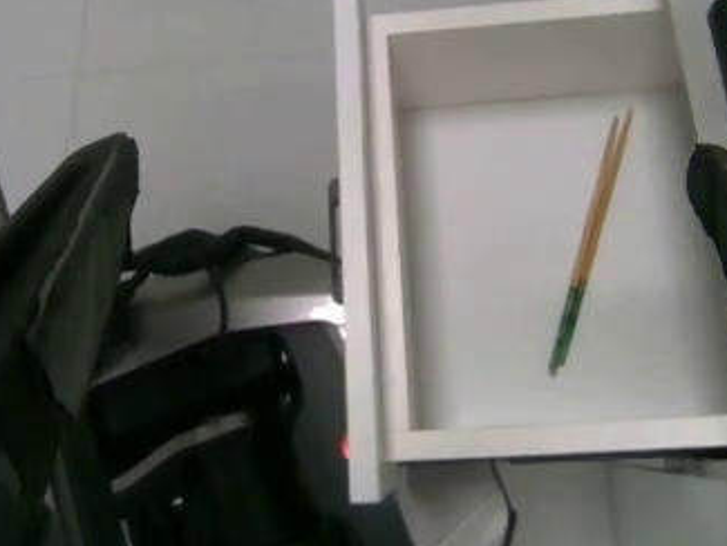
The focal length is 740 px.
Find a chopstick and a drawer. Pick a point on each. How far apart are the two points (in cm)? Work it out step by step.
Chopstick: pixel (607, 173), depth ≈ 65.4 cm
Drawer: pixel (484, 90), depth ≈ 64.7 cm
Offset across the image ≈ 13.2 cm
Depth offset = 65.4 − 64.7 = 0.7 cm
Total distance = √(offset across the image² + depth offset²) = √(13.2² + 0.7²) = 13.2 cm
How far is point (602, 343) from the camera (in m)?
0.61
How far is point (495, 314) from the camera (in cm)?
62.5
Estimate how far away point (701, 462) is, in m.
0.54
